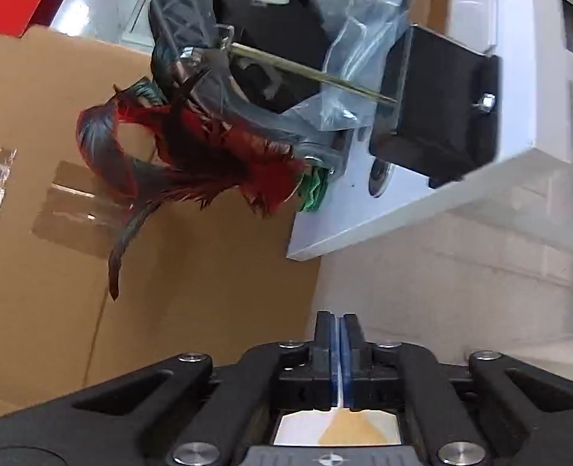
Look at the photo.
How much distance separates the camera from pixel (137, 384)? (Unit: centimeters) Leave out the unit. 7.9
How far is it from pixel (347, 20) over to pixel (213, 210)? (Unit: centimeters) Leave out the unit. 19.4
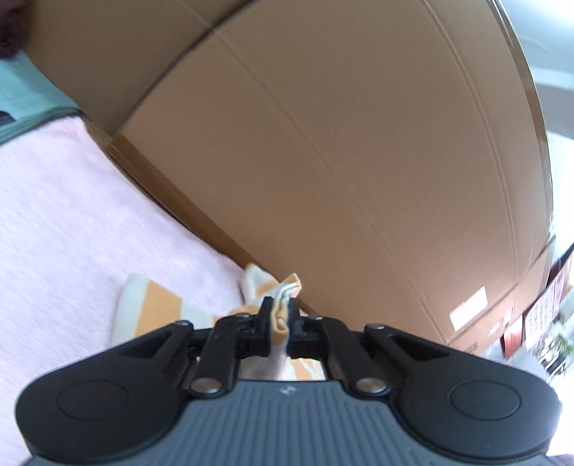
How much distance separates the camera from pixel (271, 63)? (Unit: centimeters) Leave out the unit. 23.0
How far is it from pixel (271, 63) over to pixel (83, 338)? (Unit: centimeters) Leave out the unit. 26.4
